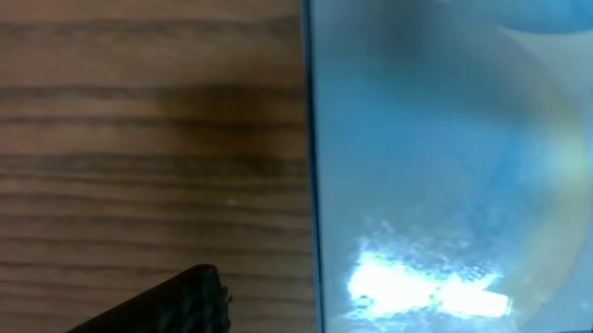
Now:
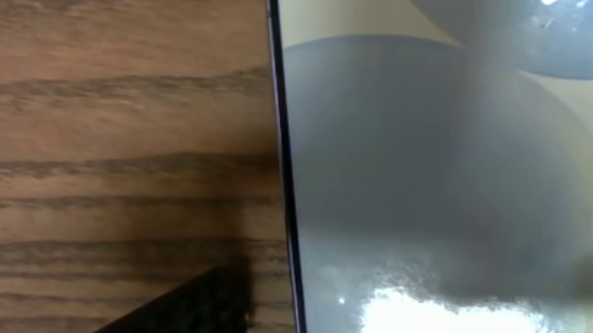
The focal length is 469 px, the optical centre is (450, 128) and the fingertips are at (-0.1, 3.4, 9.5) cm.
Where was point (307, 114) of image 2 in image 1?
[329, 53]
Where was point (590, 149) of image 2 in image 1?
[550, 90]
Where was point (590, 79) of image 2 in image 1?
[551, 34]
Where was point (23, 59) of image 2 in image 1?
[95, 1]
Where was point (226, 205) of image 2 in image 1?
[257, 130]
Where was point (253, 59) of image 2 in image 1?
[284, 9]
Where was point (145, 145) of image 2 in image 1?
[192, 77]
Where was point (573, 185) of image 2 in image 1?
[535, 118]
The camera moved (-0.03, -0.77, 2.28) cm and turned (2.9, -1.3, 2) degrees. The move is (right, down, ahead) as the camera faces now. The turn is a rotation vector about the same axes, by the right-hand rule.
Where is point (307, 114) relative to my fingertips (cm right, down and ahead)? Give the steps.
Match in image 1: (329, 53)
Lens distortion: small
Corrected for the turn = (329, 53) rotated by (-2.9, 1.3, -2) degrees = (339, 82)
Parallax in x = 339 − 307 = 32 px
Pixels from centre = 339 − 450 = -111 px
Depth = (focal length × move right − pixels from centre × move ahead) / parallax = (469 × (-0.03) − (-111) × 2.28) / 32 = (-14.07 − (-253.08)) / 32 = 239.01 / 32 = 7.5 cm
Right of the camera = (x − centre x) × depth / focal length = (307 − 450) × 7.5 / 469 = -2.3 cm
Down from the camera = (y − centre y) × depth / focal length = (114 − 128) × 7.5 / 469 = -0.2 cm
Offset = (right, down, depth) − fingertips = (-2.3, -0.2, 7.5) − (-0.1, 3.4, 9.5) = (-2.2, -3.6, -2.0) cm
Between the fingers? no
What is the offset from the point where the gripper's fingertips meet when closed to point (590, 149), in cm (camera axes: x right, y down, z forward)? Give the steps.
Match in image 1: (550, 90)
Lens distortion: small
Corrected for the turn = (550, 90) rotated by (-2.9, 1.3, -2) degrees = (560, 110)
Parallax in y = 110 − 149 = -39 px
Pixels from centre = 110 − 128 = -18 px
Depth = (focal length × move down − pixels from centre × move ahead) / parallax = (469 × (-0.77) − (-18) × 2.28) / (-39) = (-361.13 − (-41.04)) / (-39) = -320.09 / (-39) = 8.2 cm
Right of the camera = (x − centre x) × depth / focal length = (590 − 450) × 8.2 / 469 = 2.4 cm
Down from the camera = (y − centre y) × depth / focal length = (149 − 128) × 8.2 / 469 = 0.4 cm
Offset = (right, down, depth) − fingertips = (2.4, 0.4, 8.2) − (-0.1, 3.4, 9.5) = (2.5, -3.0, -1.3) cm
Between the fingers? no
